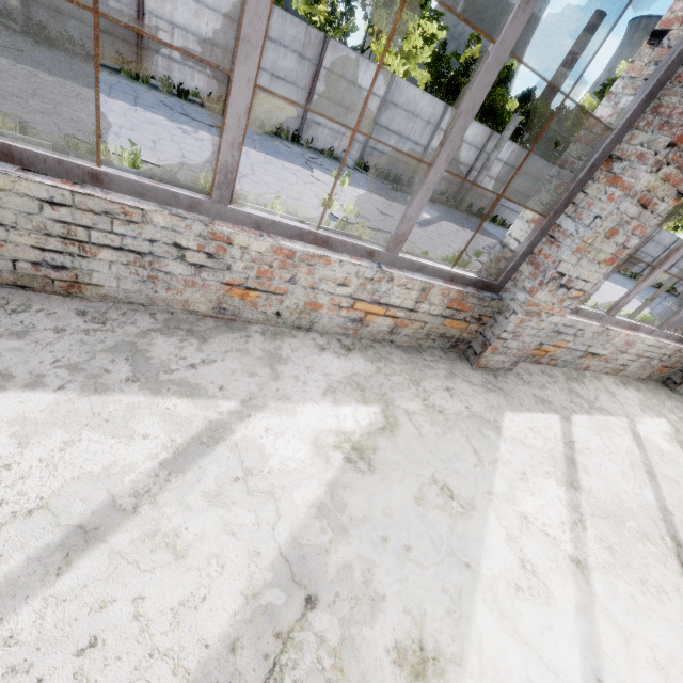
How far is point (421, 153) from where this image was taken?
16.8m

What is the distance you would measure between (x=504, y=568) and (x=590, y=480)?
1.50 metres

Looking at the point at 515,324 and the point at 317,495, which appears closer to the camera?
the point at 317,495

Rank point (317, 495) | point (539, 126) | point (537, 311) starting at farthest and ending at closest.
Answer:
1. point (539, 126)
2. point (537, 311)
3. point (317, 495)

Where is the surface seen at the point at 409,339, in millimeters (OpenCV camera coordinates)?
(648, -15, 3264)

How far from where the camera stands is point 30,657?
3.44 feet

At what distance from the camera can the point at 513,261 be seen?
10.1 ft

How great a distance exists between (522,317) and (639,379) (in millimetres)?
3778

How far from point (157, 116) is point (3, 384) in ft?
36.1

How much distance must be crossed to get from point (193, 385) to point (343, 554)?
48.0 inches

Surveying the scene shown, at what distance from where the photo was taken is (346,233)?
27.0 ft

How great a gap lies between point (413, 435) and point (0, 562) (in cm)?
210

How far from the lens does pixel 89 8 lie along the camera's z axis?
10.9 m

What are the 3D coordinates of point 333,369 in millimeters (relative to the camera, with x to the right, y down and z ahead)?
(-61, 217, 2615)

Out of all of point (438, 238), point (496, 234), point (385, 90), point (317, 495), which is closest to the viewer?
point (317, 495)

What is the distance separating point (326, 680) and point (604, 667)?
1.51 meters

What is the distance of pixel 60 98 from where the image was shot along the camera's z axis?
25.6 feet

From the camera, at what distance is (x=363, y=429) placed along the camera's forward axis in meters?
2.28

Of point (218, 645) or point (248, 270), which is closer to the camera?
point (218, 645)

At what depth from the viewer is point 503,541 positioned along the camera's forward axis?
80.8 inches

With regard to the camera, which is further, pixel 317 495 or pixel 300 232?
pixel 300 232

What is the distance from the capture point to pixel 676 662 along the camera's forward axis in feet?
6.26

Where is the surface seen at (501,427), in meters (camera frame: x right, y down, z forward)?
(1.36, 0.73, 2.92)
